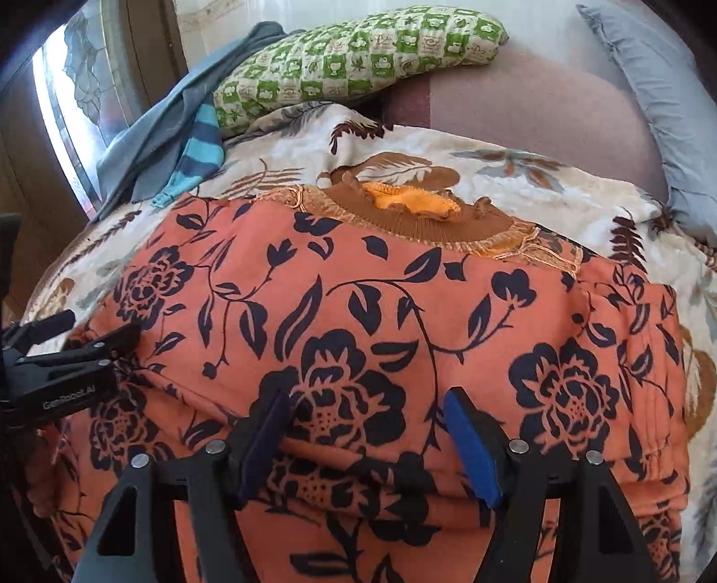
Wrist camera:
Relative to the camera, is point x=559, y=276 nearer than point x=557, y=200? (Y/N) Y
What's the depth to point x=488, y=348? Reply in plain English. Depth: 0.125m.
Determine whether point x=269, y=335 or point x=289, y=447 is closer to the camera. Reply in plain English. It's point x=289, y=447.
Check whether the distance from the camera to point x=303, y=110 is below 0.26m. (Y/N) N
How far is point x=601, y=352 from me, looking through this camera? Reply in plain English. Approximately 0.114m.
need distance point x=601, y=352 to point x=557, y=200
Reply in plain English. Around 0.203m.
